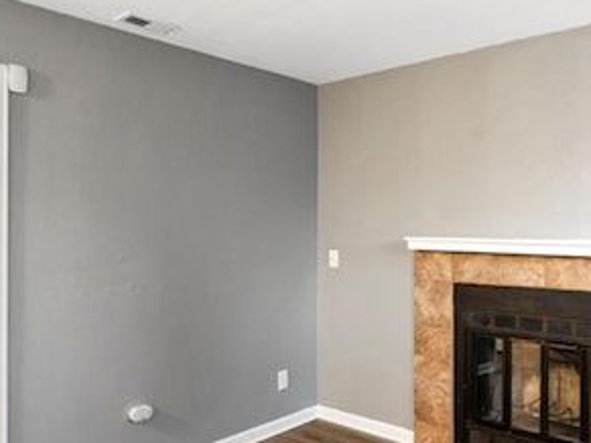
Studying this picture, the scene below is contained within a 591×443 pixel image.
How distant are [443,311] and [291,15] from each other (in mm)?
1954

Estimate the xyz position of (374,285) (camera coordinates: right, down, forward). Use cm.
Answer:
(55, 46, 393)

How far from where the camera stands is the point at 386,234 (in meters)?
3.88

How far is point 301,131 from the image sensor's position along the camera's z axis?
4.20 metres

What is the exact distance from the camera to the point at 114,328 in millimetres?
3040

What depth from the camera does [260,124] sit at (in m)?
3.89

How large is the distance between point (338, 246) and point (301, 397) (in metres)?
1.14

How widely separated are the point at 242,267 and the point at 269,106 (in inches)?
44.2

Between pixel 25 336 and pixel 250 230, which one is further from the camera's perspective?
pixel 250 230

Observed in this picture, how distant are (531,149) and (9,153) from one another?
272 centimetres

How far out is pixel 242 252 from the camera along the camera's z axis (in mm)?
3747

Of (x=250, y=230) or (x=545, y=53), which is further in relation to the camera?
(x=250, y=230)

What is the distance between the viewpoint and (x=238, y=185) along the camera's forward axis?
12.2 feet

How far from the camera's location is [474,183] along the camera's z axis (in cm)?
348

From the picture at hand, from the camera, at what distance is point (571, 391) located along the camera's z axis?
3083 mm

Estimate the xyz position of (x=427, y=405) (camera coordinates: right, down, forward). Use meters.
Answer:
(0.85, 1.18, 3.56)

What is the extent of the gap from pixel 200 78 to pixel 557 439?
9.66 feet

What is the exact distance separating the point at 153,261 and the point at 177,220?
0.95 feet

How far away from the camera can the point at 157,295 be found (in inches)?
128

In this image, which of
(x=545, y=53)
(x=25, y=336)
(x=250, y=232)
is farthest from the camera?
(x=250, y=232)

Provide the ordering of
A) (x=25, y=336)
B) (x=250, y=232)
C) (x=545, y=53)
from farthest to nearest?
(x=250, y=232) > (x=545, y=53) > (x=25, y=336)

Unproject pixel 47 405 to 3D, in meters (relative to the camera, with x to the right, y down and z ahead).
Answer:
(-1.22, 0.91, 2.75)
